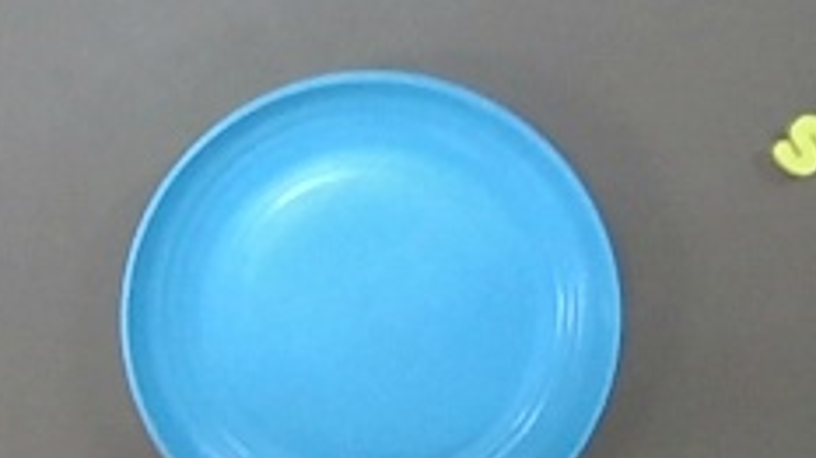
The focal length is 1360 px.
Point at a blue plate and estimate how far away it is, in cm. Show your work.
Position in the image: (369, 281)
Edge pixels: (124, 319), (621, 319)
Size in pixels = 621 - 124 = 497 px
Physical size ≈ 19.6 cm
Distance = focal length · physical size / size in pixels = 1360 · 19.6 / 497 = 53.6 cm
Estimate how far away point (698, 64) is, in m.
0.549
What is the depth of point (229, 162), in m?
0.543
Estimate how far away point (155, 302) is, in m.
0.547
